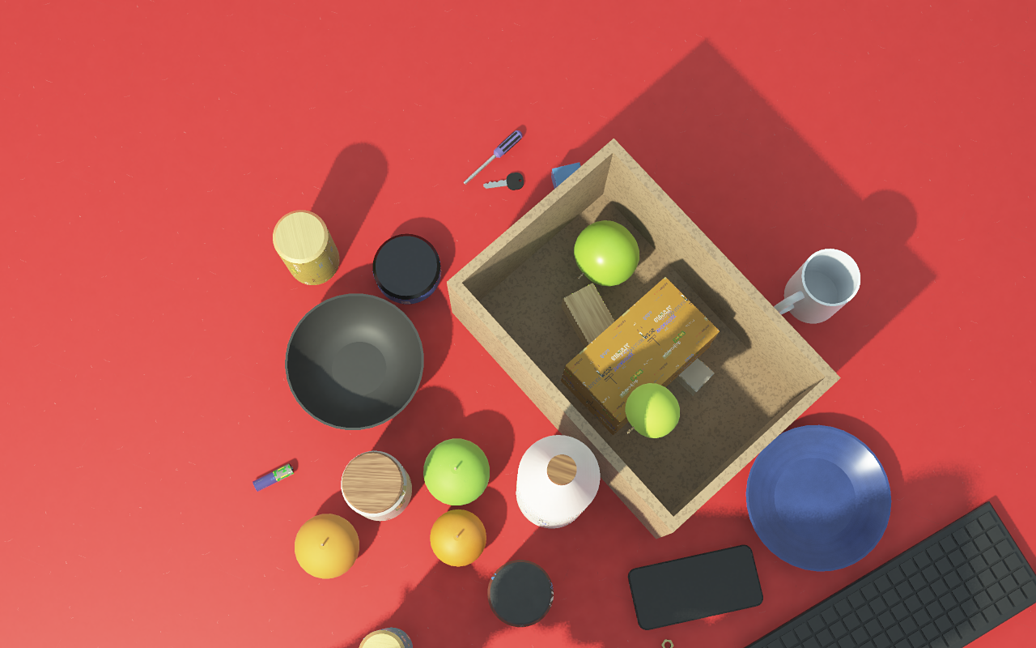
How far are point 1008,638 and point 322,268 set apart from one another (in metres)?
0.948

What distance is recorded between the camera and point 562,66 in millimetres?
1779

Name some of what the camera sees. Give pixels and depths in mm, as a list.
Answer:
- screwdriver (498, 151): 1742 mm
- plate (818, 498): 1666 mm

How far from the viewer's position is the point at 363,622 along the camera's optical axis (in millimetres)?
1636

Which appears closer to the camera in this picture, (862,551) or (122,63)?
(862,551)

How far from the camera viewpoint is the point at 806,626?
1.623 meters

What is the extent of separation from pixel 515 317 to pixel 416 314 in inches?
4.97

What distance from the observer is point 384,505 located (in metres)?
1.548

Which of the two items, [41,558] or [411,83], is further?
[411,83]

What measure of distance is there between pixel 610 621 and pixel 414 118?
68.7cm

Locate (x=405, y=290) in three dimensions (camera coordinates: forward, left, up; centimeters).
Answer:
(168.2, 14.0, 4.2)

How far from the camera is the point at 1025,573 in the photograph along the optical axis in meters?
1.638

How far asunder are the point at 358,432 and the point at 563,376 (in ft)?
0.896

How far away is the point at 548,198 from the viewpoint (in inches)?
61.68

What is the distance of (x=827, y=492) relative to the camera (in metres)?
1.668

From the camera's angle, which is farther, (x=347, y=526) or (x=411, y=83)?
(x=411, y=83)

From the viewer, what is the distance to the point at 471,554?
1601mm

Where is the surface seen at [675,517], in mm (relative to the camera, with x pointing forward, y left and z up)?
(1495, -174, -215)
